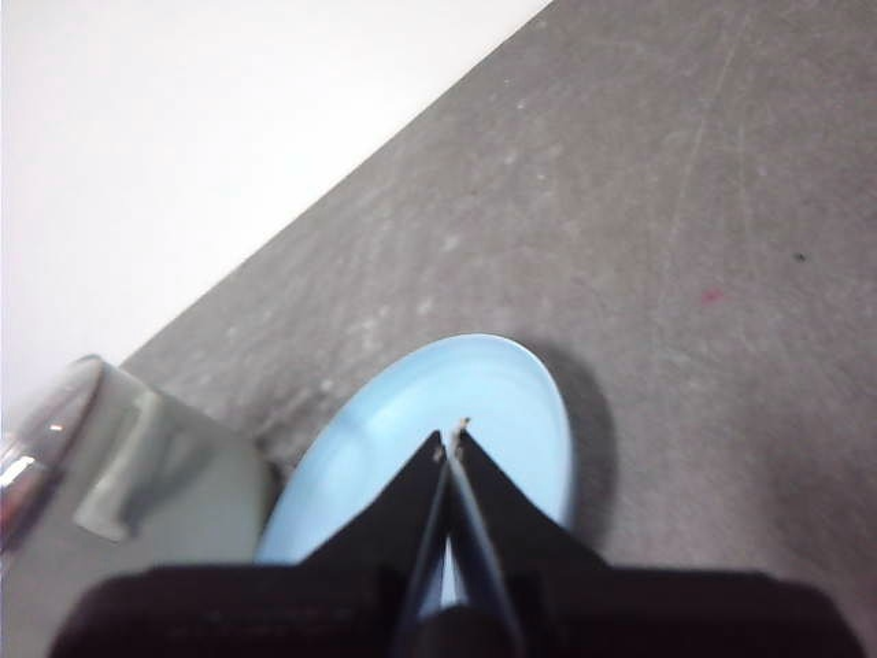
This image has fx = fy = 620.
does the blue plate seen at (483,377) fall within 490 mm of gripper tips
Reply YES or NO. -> YES
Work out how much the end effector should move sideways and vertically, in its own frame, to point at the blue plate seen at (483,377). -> right by 19 mm, then down by 73 mm
